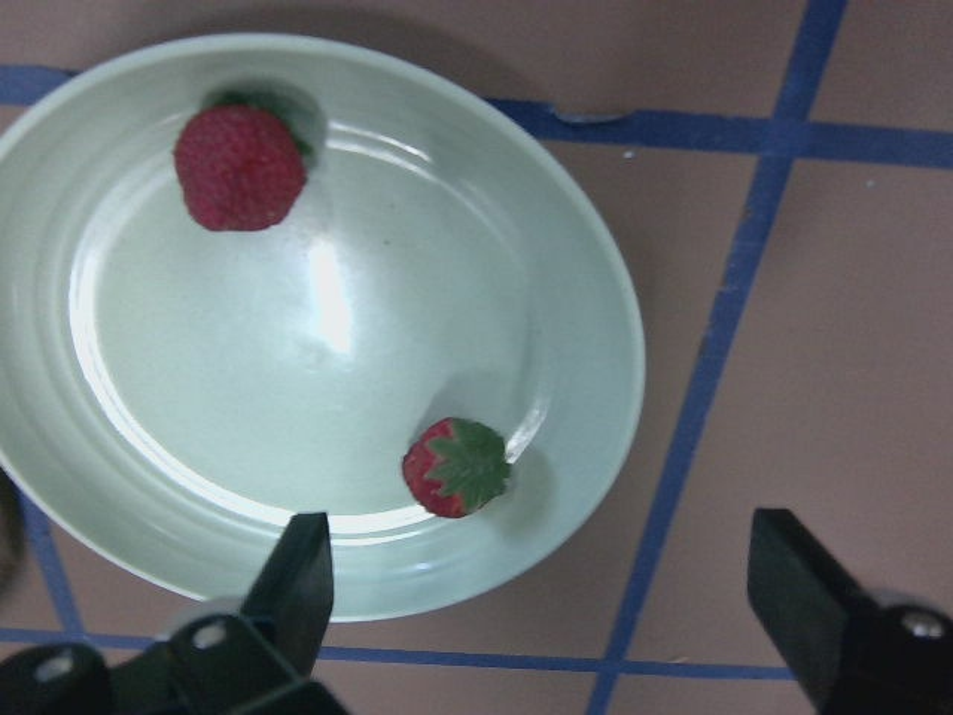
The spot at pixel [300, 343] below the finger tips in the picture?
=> no
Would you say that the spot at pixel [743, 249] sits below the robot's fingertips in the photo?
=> no
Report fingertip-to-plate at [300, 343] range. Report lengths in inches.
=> 3.9 inches
